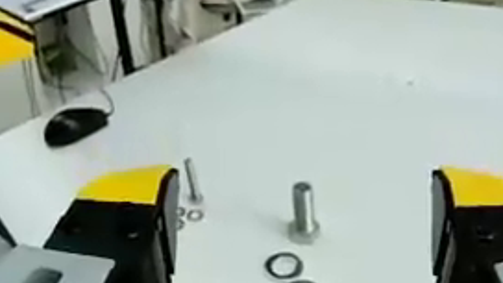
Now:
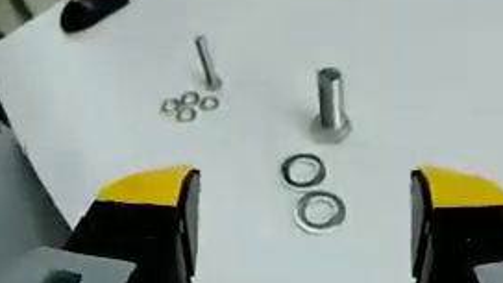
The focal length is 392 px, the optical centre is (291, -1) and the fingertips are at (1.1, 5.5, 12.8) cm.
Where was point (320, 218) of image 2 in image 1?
out of view
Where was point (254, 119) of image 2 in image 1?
[236, 227]
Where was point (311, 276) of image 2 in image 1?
out of view
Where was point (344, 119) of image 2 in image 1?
[315, 224]
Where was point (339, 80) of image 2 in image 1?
[310, 191]
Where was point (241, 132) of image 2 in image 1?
[226, 238]
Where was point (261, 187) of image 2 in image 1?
[247, 281]
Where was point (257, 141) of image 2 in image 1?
[241, 244]
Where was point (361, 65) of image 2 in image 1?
[326, 180]
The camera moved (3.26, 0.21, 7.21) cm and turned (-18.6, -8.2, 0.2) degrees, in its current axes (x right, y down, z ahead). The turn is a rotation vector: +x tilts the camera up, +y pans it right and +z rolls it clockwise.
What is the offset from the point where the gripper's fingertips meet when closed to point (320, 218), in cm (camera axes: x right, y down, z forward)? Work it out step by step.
In image 1: out of view, so can't triangulate
Depth by eye ≈ 23.9 cm
Right of the camera ≈ 2.0 cm
Down from the camera ≈ 15.1 cm
From the fingertips = (right, down, depth) - fingertips = (2.0, 15.1, 23.9) - (1.1, 5.5, 12.8) = (0.9, 9.6, 11.1) cm
Would the fingertips close on that exact spot? no
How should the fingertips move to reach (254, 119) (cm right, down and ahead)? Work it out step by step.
In image 1: (236, 227)
Lens distortion: too large to triangulate
Depth by eye ≈ 32.6 cm
Right of the camera ≈ -3.2 cm
Down from the camera ≈ 10.3 cm
From the fingertips = (right, down, depth) - fingertips = (-3.2, 10.3, 32.6) - (1.1, 5.5, 12.8) = (-4.3, 4.8, 19.8) cm
Would the fingertips close on that exact spot? no
